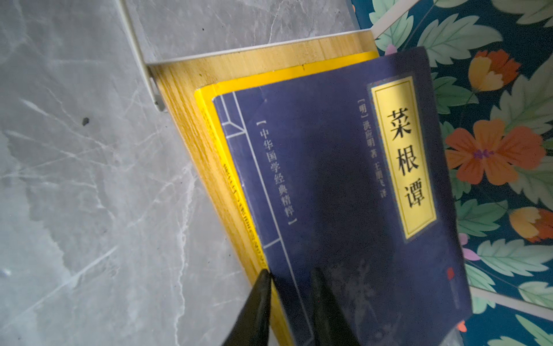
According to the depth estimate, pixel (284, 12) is 19 centimeters from the camera.
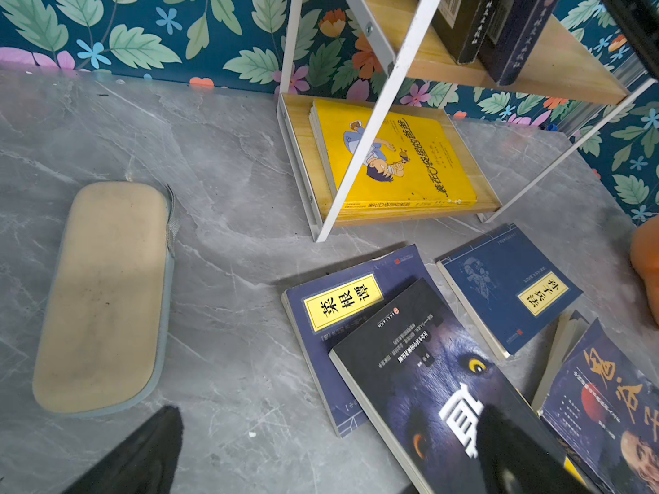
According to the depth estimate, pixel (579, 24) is 55 centimeters from the camera.
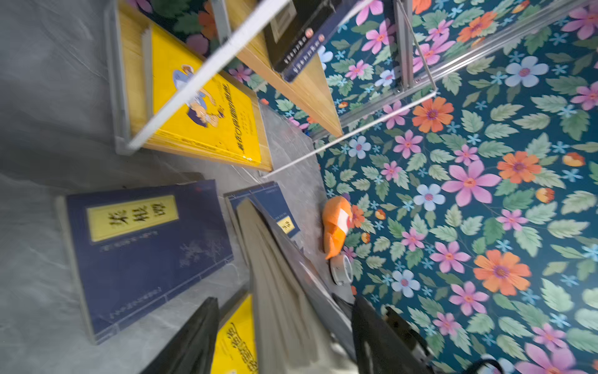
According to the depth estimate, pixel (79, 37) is 26 centimeters from the camera.
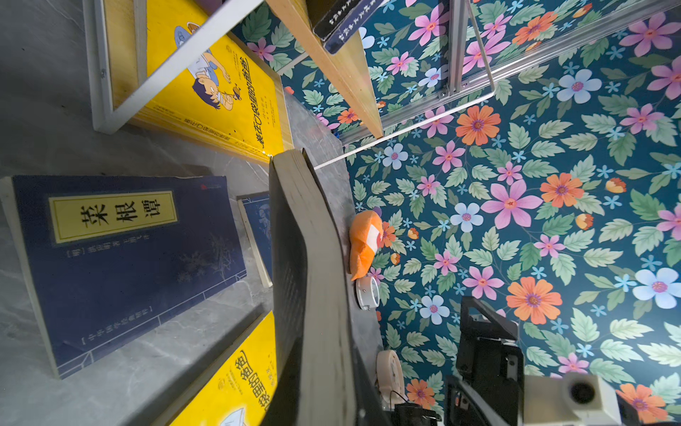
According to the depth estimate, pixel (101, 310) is 18 centimeters from the camera.
